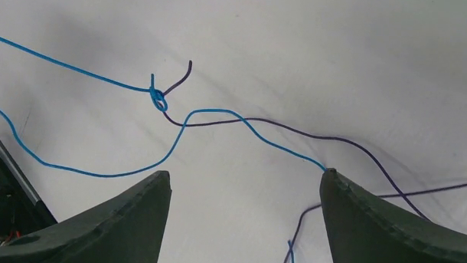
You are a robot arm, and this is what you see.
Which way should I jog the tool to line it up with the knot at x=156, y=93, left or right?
Left
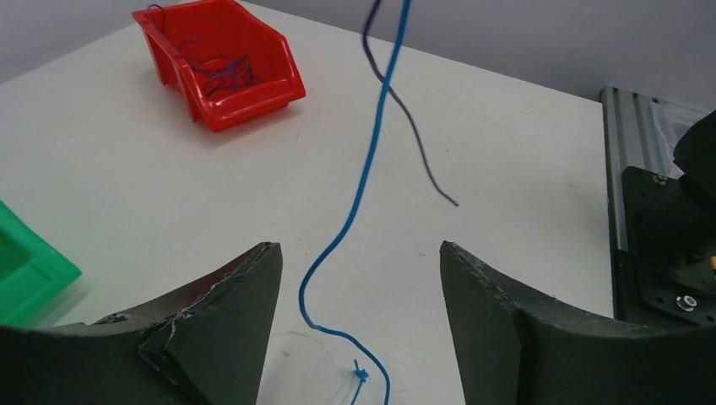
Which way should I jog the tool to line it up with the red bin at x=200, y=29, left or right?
Left
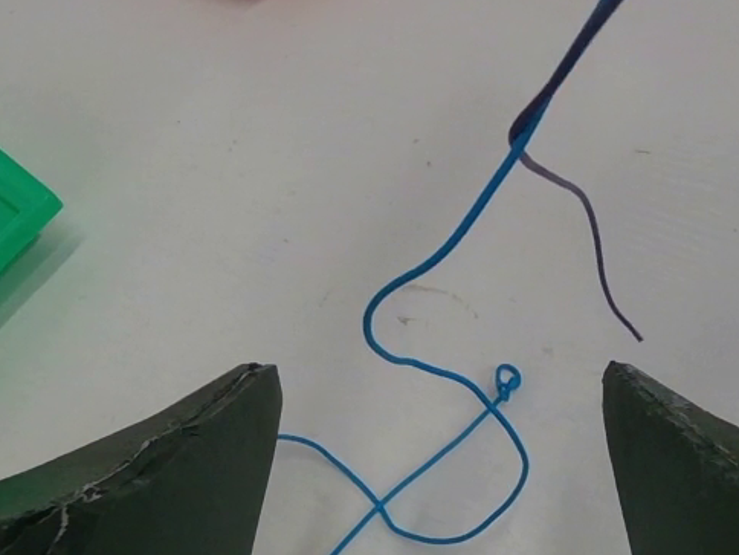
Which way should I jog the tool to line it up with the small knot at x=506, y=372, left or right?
Right
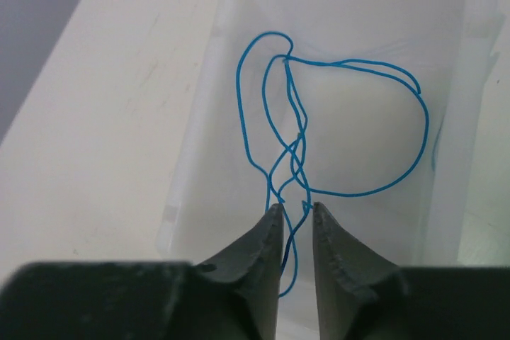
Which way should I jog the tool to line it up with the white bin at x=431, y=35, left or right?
Right
